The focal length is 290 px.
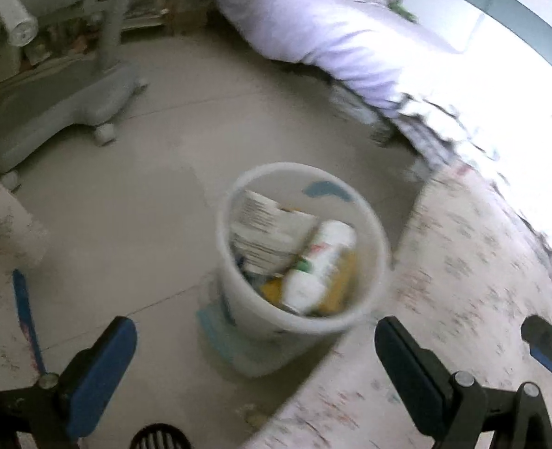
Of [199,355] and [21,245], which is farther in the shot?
[199,355]

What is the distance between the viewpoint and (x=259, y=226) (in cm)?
26.7

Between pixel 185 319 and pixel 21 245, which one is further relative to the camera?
pixel 185 319

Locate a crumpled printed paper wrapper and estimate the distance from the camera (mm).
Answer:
[261, 231], 269 mm

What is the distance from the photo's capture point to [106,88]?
677 millimetres

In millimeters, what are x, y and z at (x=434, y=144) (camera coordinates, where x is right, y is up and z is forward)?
(367, 186, 567)

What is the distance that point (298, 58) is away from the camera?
852 mm

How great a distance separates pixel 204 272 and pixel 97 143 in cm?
50.8

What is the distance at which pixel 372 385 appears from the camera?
0.20 meters

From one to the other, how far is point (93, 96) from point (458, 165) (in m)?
0.92

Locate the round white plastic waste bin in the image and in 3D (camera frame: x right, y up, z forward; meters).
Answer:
[378,244], at (0.115, -0.022, 0.306)

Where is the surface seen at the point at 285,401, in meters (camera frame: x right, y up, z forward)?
(0.022, -0.320, 0.447)

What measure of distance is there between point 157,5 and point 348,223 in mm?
1528

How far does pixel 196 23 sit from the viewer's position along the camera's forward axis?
4.271 ft

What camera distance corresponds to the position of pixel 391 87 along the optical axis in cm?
62.4

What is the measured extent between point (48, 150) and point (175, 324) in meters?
0.64

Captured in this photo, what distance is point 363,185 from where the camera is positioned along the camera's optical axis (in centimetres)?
84.0

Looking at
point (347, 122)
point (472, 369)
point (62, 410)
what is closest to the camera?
point (62, 410)

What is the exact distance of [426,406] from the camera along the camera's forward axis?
0.209 ft
